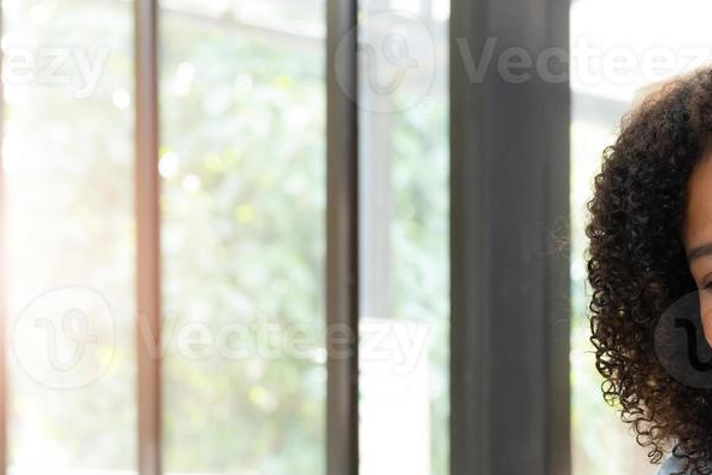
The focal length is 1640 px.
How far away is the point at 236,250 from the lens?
11.0 feet

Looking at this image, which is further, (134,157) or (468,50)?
(134,157)

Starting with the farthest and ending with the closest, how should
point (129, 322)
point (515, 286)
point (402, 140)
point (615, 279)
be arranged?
point (129, 322)
point (402, 140)
point (515, 286)
point (615, 279)

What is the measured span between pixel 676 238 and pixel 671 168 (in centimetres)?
8

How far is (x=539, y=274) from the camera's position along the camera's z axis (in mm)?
2489

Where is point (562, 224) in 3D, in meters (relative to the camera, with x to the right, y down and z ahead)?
(0.31, -0.02, 2.50)

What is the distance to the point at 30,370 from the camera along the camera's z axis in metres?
4.17

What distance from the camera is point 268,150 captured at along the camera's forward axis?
3.28 m

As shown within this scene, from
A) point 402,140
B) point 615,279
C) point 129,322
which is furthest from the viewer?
point 129,322

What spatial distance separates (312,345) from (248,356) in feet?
0.73

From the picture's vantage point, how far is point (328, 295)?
9.90 ft

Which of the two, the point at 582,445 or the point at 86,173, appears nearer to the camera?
the point at 582,445

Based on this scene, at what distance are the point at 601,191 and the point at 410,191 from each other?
1351 mm

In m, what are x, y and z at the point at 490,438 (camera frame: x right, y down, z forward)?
(0.20, 0.30, 2.43)

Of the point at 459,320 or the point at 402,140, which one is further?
the point at 402,140

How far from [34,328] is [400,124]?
1554mm

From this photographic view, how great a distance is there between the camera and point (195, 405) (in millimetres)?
3402

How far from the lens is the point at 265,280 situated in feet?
10.6

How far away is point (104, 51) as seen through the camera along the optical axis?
391 cm

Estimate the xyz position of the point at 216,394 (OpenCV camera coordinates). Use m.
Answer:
(-0.28, 0.32, 3.35)

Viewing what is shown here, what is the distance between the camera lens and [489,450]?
242cm

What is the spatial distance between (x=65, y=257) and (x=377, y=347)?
51.7 inches

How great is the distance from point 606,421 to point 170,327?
124 cm
